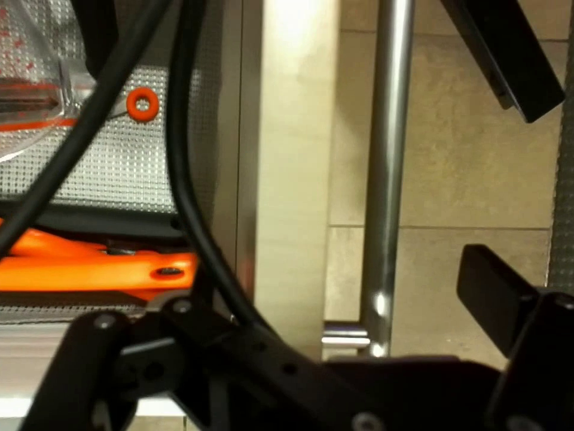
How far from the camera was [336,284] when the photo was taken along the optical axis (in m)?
0.870

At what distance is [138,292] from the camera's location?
301 mm

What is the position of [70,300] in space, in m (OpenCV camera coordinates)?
(-0.150, 0.059, 0.295)

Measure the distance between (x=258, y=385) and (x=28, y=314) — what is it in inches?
10.48

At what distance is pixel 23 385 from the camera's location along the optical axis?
208mm

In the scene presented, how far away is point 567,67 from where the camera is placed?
0.864m

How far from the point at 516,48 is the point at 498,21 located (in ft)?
0.180

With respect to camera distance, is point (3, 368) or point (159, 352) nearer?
point (159, 352)

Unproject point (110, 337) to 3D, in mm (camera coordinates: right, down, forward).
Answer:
(-40, 28, 98)

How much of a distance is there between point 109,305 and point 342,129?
0.628m

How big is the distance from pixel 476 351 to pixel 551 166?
395 millimetres

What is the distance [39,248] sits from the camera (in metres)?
0.297

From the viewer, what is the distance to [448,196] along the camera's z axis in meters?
0.867

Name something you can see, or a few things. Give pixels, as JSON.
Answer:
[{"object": "bar handle", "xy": [386, 179]}, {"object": "pulled-out drawer", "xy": [295, 179]}]

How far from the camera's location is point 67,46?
0.967ft

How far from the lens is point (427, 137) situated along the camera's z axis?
0.849m

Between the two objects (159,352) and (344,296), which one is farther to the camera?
(344,296)

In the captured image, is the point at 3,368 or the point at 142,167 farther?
the point at 142,167
